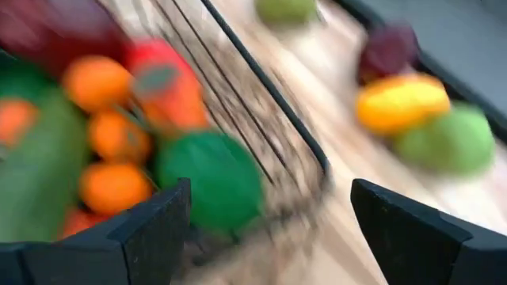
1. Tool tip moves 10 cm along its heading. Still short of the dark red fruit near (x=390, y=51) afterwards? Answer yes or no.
Yes.
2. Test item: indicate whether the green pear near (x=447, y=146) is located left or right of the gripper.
Right.
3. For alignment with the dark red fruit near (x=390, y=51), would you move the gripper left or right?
Right.
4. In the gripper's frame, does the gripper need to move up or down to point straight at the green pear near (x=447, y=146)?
Down.
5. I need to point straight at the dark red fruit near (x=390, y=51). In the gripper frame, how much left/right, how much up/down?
Right 0.150 m and up 0.051 m.
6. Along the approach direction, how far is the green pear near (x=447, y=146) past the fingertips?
Roughly 0.136 m.
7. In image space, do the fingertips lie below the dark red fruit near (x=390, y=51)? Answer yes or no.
Yes.
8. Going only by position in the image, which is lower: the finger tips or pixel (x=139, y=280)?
Pixel (x=139, y=280).
